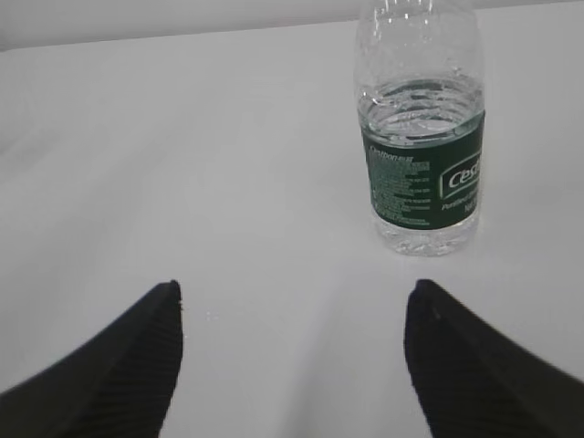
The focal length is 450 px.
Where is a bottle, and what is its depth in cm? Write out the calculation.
Location: (422, 137)
Opposite edges: (360, 128), (483, 128)
Apparent span = 483 − 360 = 123 px
Actual span ≈ 5.7 cm
Depth = focal length × actual span / apparent span = 450 × 5.7 / 123 = 20.9 cm
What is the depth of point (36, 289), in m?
0.308
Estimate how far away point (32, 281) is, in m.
0.315
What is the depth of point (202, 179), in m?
0.367
